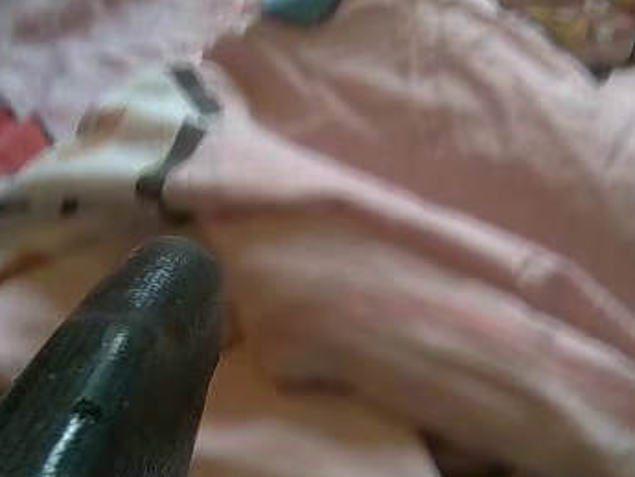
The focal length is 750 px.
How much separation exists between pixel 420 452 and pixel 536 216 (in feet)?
0.271

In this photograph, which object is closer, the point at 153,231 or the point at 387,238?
the point at 387,238

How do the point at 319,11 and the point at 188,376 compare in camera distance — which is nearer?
the point at 188,376

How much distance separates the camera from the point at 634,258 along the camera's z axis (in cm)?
20.8

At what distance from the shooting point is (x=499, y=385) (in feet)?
0.600

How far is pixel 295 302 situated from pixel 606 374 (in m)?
0.085

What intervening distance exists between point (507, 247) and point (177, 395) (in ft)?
0.468

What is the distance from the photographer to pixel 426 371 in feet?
0.614

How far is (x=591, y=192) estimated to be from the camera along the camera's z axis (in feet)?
0.722

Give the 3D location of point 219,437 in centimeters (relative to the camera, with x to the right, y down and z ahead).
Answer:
(-2.5, 5.2, 19.6)

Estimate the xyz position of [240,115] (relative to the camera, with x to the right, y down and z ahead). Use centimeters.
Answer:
(-2.9, -4.7, 28.6)

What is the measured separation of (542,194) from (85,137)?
161 millimetres

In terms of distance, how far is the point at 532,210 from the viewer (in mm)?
222

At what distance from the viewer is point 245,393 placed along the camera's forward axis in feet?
0.670

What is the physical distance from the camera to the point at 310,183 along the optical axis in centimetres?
21.5

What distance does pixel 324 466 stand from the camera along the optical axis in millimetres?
182

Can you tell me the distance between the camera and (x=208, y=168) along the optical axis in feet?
0.767

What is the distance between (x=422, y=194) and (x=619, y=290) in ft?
0.225

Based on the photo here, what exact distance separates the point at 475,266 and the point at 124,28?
1.016ft

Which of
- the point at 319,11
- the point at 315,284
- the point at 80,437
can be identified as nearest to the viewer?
the point at 80,437

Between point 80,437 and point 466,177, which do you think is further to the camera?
point 466,177

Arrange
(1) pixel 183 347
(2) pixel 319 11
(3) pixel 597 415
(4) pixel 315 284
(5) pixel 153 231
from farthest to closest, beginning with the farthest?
(2) pixel 319 11 > (5) pixel 153 231 > (4) pixel 315 284 > (3) pixel 597 415 > (1) pixel 183 347

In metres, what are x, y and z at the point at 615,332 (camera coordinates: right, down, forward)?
(0.081, 0.026, 0.194)
